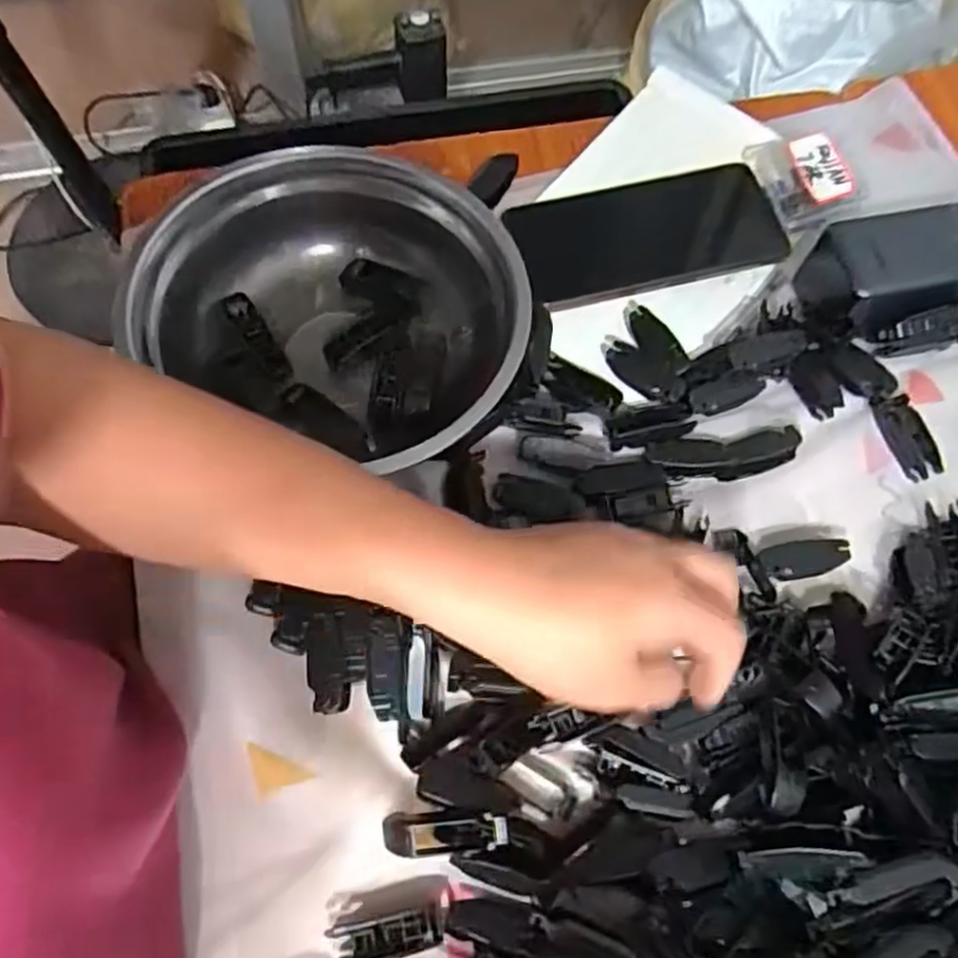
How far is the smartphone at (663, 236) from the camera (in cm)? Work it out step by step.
Edges: (522, 260), (773, 208)
Physical size parallel to the image plane ≈ 16.3 cm
Size in the image = √((773 - 522)² + (260 - 208)²) = 256 px
Focal length ≈ 730 px
Depth = focal length × physical size / size in the image = 730 × 16.3 / 256 = 46.5 cm
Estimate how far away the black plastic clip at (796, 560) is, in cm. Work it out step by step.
Edges: (759, 567), (850, 549)
Physical size parallel to the image plane ≈ 4.9 cm
Size in the image = √((850 - 759)² + (567 - 549)²) = 93 px
Depth = focal length × physical size / size in the image = 730 × 4.9 / 93 = 38.5 cm
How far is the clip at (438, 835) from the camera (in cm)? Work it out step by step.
Edges: (383, 836), (508, 833)
Physical size parallel to the image plane ≈ 5.6 cm
Size in the image = √((508 - 383)² + (836 - 833)²) = 125 px
Depth = focal length × physical size / size in the image = 730 × 5.6 / 125 = 32.7 cm
